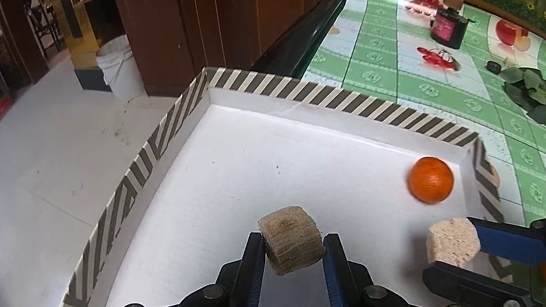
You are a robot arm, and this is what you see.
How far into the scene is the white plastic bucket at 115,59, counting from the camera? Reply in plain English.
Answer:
The camera is 1237 mm from the white plastic bucket at 115,59.
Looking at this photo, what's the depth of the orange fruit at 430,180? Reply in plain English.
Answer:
159 mm from the camera.
